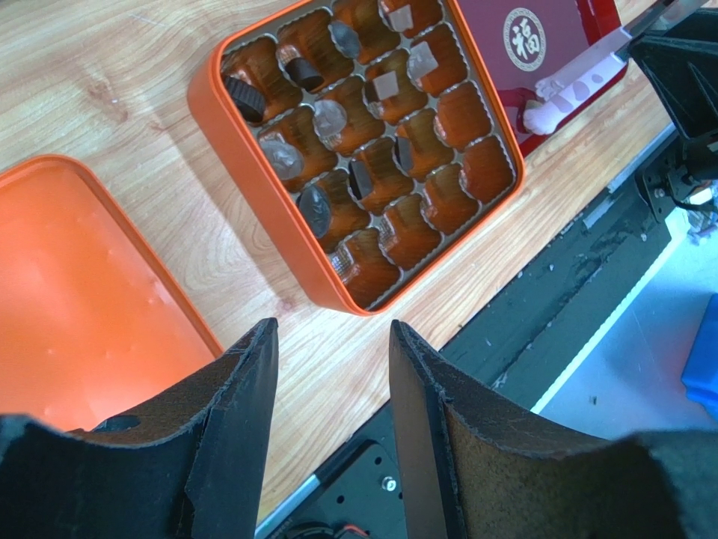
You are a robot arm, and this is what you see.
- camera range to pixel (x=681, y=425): 61.1 cm.
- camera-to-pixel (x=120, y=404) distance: 28.2 cm.
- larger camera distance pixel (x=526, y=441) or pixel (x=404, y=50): Pixel (x=404, y=50).
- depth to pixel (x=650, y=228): 56.2 cm.
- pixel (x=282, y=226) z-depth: 30.0 cm.
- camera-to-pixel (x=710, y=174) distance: 55.6 cm.
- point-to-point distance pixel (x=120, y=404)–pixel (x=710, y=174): 62.8 cm.
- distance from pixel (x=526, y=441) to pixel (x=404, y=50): 30.7 cm.
